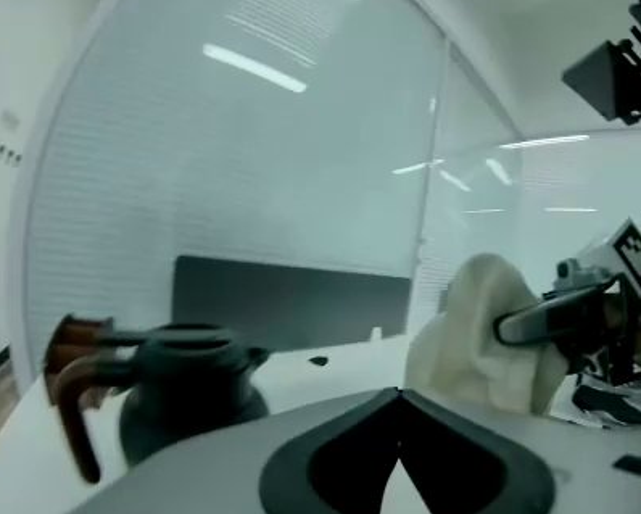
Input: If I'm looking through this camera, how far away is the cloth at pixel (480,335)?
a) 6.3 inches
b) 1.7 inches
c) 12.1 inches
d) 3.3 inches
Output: a
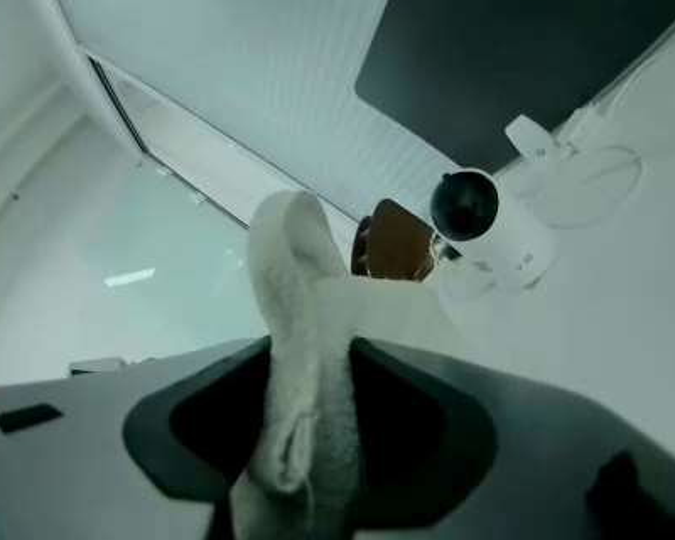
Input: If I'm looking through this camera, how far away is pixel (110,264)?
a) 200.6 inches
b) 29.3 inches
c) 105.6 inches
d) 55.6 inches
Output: d
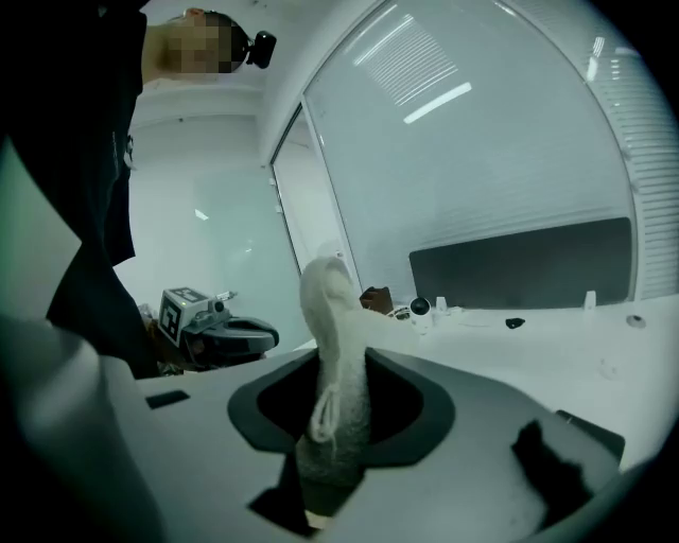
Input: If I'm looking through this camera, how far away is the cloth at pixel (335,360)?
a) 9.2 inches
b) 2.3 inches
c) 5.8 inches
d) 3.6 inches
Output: d
